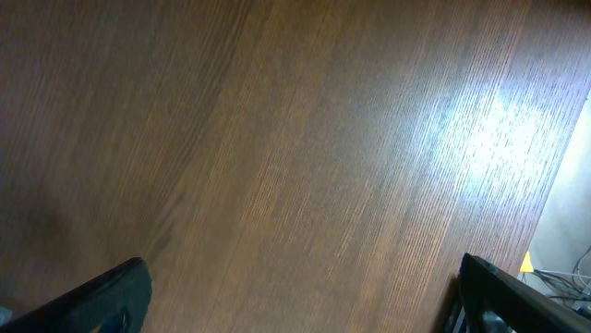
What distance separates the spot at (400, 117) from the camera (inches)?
Around 13.0 inches.
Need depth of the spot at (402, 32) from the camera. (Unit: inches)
Around 13.0 inches.
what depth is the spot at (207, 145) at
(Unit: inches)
Around 13.1 inches.
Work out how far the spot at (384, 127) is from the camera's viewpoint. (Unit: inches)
Around 13.0 inches.
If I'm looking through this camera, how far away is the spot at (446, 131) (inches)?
Around 13.0 inches.
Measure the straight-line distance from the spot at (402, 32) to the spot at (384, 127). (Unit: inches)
Around 4.2 inches.
